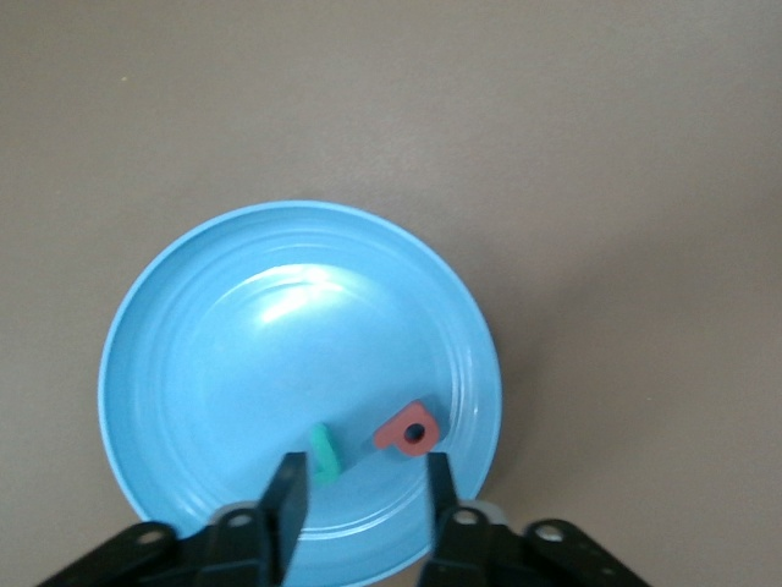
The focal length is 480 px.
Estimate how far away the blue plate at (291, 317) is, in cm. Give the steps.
Physical span ≈ 19.6 cm
Edges: (122, 303), (486, 471)
Apparent span = √((486 − 122)² + (471 − 303)²) = 401 px
Distance = focal length × physical span / apparent span = 480 × 19.6 / 401 = 23.5 cm
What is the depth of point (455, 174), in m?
0.25
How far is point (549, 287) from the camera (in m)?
0.25
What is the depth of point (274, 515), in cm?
12.1
